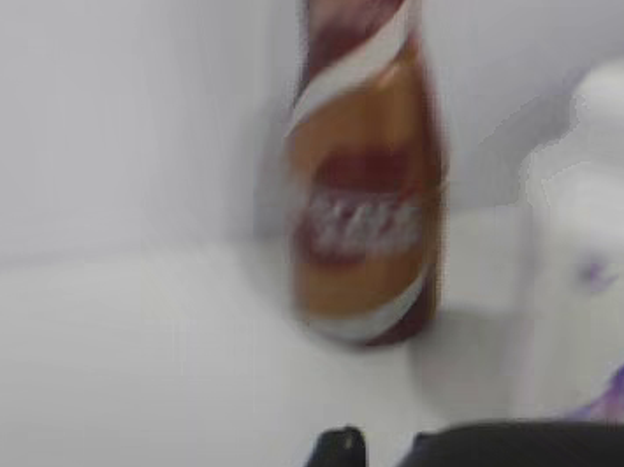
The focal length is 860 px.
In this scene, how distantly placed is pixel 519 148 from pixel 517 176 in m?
0.015

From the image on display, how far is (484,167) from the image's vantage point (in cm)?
39.8

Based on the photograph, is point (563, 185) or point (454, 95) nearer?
point (563, 185)

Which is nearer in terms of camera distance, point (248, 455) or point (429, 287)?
point (248, 455)

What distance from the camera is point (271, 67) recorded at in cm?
34.9

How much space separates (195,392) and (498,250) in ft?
0.505

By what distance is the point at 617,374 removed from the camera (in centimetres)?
22.3

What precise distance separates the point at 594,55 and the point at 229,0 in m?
0.165

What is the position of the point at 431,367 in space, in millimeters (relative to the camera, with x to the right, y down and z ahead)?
(43, 48, 305)

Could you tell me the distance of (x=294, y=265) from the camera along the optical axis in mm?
311

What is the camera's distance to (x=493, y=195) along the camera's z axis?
407 mm

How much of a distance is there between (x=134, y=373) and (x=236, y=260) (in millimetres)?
79

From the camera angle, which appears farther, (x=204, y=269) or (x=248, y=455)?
(x=204, y=269)

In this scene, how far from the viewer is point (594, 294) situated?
21.2 cm

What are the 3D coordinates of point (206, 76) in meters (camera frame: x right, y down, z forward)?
(-0.041, -0.061, 0.344)

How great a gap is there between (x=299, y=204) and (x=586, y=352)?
0.366 ft

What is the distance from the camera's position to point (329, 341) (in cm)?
31.8

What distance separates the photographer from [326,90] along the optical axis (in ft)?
0.902

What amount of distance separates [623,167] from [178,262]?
20.8 centimetres

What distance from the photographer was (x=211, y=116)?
0.352 meters

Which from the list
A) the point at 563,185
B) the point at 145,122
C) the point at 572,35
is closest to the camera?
the point at 563,185

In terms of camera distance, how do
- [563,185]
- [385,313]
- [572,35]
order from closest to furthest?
[563,185] → [385,313] → [572,35]

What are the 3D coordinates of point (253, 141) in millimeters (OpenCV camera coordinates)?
(-24, -38, 362)
